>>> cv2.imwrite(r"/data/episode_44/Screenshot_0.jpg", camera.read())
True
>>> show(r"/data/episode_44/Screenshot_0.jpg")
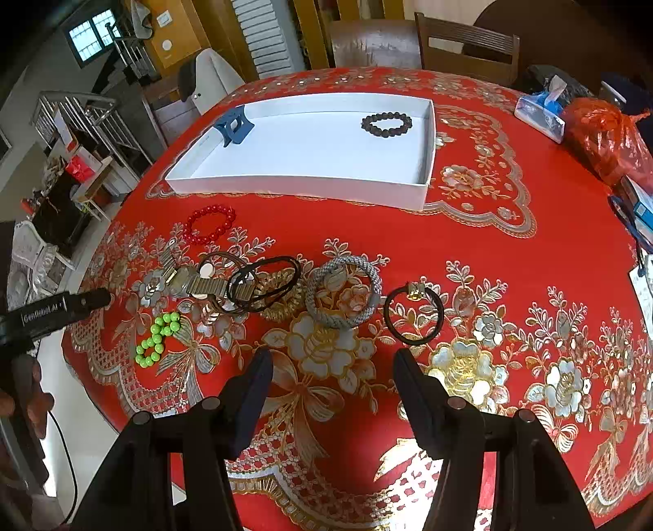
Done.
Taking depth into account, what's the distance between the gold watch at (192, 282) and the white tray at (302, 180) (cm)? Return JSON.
{"answer_cm": 14.0}
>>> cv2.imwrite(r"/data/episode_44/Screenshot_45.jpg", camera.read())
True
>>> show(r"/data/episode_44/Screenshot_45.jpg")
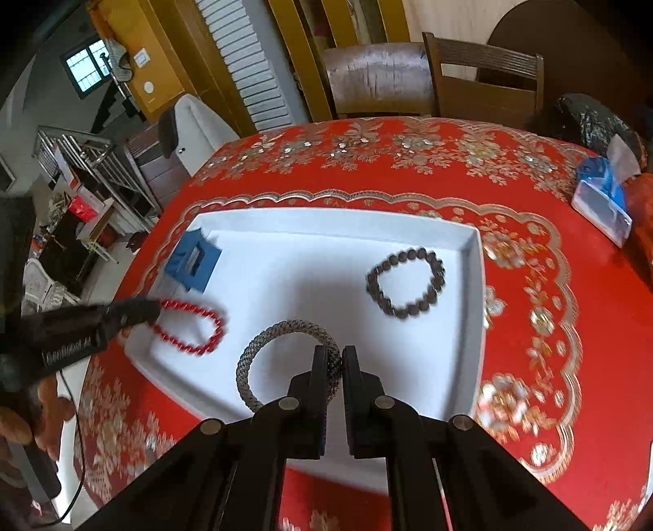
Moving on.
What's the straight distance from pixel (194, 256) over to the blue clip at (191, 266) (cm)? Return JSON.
{"answer_cm": 1.1}
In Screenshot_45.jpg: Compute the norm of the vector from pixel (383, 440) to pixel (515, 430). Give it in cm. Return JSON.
{"answer_cm": 15.4}
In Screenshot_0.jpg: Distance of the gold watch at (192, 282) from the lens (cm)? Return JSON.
{"answer_cm": 21.0}
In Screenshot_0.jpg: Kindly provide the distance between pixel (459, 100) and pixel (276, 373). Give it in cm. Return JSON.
{"answer_cm": 51.0}
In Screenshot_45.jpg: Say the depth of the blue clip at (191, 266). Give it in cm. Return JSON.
{"answer_cm": 26.4}
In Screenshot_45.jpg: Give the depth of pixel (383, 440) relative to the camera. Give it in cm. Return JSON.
{"answer_cm": 6.3}
